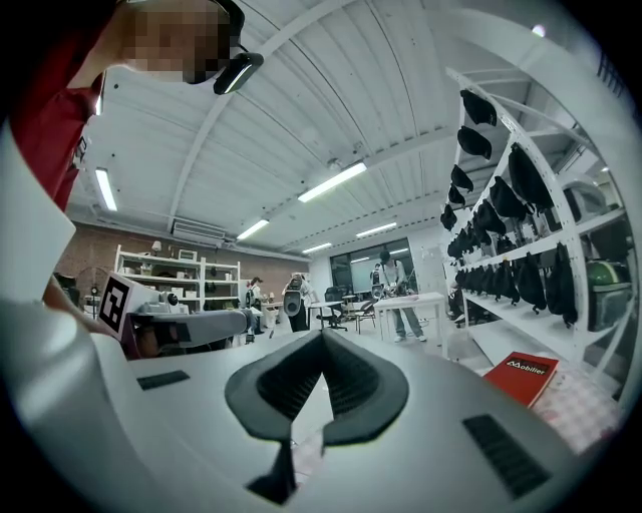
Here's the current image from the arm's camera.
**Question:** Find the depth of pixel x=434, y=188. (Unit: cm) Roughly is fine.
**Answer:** 298 cm.

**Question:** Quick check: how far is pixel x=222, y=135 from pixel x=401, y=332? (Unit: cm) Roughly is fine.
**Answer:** 396 cm.

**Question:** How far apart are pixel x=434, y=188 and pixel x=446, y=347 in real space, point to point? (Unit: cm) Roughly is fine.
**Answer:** 342 cm.

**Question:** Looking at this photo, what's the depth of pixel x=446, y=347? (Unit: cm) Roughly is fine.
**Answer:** 122 cm.

